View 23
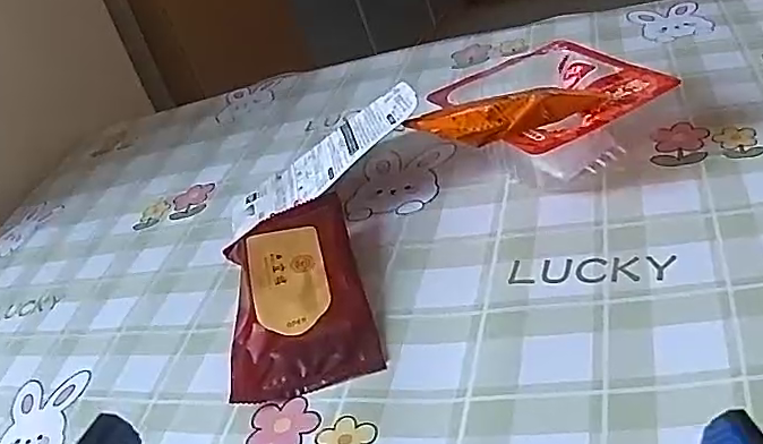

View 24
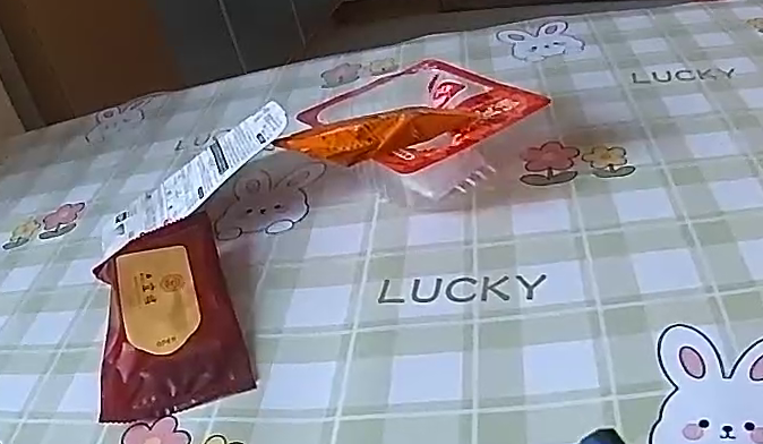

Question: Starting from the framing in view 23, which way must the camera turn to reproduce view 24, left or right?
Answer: right

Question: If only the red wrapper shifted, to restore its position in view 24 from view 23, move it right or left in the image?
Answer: left

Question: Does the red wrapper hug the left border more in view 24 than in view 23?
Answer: yes

